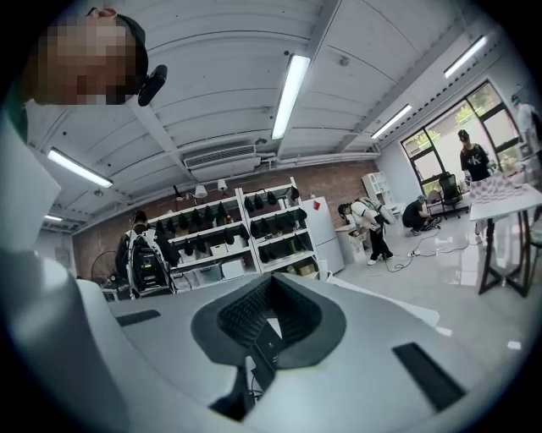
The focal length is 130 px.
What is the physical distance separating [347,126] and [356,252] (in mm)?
2671

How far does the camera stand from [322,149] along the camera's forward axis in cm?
305.1

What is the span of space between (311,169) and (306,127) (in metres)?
1.104

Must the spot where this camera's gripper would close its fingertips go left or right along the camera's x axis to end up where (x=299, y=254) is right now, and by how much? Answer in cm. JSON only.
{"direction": "right", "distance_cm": 39.4}

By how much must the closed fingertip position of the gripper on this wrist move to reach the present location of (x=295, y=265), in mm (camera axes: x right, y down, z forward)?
(386, 870, 2064)

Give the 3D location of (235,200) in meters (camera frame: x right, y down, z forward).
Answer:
(-0.631, -0.212, 1.988)

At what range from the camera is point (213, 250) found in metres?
1.774

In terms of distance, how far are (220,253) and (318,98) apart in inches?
108.71

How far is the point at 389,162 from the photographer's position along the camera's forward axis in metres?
3.003

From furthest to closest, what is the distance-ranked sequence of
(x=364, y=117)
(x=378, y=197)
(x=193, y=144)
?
(x=378, y=197), (x=364, y=117), (x=193, y=144)

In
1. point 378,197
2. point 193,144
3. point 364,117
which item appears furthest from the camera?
point 378,197

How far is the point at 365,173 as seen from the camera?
336.8cm

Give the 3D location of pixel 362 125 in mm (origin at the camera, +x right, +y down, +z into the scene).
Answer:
(1901, -1895, 2124)

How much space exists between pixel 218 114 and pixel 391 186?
4.796 metres

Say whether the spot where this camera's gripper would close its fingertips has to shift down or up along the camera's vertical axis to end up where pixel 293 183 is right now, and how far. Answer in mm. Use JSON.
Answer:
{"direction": "up", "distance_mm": 572}

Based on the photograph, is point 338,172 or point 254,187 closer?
point 254,187

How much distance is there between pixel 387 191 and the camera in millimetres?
3130

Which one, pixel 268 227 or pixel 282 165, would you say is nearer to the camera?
pixel 268 227

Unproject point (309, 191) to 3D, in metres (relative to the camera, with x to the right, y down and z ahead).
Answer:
(0.811, -0.506, 2.904)

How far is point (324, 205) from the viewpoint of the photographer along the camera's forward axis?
2233mm

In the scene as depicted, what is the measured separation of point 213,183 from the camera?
2.557 metres

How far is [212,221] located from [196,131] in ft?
4.715

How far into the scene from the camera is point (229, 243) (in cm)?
179.9

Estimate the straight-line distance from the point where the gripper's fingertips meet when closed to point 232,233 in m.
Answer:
1.952

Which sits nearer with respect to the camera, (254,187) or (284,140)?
(284,140)

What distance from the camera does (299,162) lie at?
272.2 cm

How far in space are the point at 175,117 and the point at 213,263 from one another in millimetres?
2199
